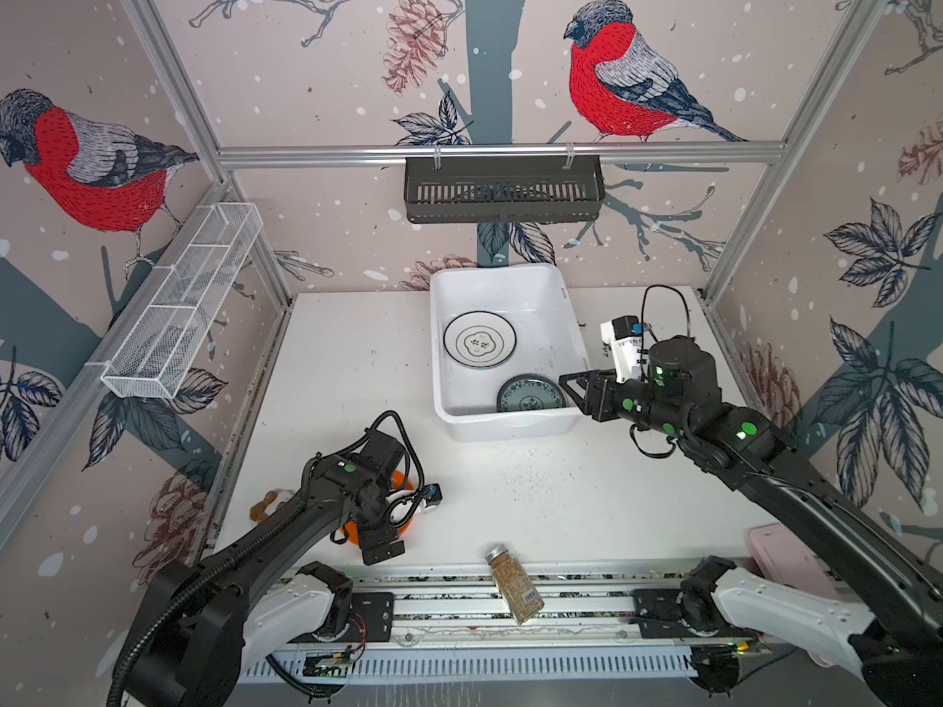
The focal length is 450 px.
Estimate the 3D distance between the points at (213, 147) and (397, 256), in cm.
46.2
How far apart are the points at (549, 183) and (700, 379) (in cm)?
59.7
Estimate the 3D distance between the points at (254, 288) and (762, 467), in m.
1.13
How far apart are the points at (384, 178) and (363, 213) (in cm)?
11.0
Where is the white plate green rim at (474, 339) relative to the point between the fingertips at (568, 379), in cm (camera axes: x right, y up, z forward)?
-14.9, 6.0, 40.0
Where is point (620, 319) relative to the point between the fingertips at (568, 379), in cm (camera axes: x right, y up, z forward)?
5.5, 9.4, -8.9
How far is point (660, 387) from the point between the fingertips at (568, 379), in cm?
18.9
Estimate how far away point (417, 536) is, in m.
0.84
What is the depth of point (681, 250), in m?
1.17
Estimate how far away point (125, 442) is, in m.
0.73
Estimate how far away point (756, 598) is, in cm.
58.3
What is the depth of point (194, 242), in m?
0.84
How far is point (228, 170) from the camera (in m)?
0.97
